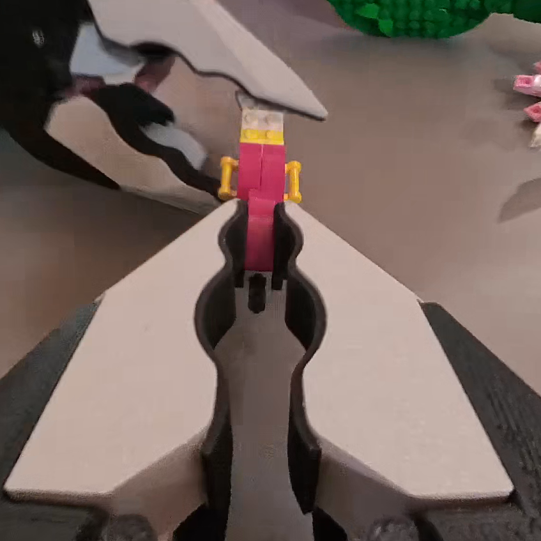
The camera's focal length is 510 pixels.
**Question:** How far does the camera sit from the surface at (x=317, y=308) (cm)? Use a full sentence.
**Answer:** Looking through the camera, the surface at (x=317, y=308) is about 9.6 cm away.

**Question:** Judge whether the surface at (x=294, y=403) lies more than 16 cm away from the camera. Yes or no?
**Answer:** No

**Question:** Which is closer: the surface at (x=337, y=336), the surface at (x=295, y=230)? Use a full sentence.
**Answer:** Comparing the surface at (x=337, y=336) and the surface at (x=295, y=230), the smaller distance from the camera belongs to the surface at (x=337, y=336).

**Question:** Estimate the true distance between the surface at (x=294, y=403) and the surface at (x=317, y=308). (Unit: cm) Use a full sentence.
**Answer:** In the real scene, the surface at (x=294, y=403) and the surface at (x=317, y=308) are separated by 2.3 cm, point to point.

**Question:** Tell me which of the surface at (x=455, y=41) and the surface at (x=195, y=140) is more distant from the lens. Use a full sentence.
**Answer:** From the camera's viewpoint, the farther of the surface at (x=455, y=41) and the surface at (x=195, y=140) is the surface at (x=455, y=41).

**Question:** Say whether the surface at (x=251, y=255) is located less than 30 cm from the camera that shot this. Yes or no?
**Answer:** Yes

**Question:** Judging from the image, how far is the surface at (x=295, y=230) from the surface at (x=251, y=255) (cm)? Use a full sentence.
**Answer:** The surface at (x=295, y=230) and the surface at (x=251, y=255) are 2.3 cm apart.

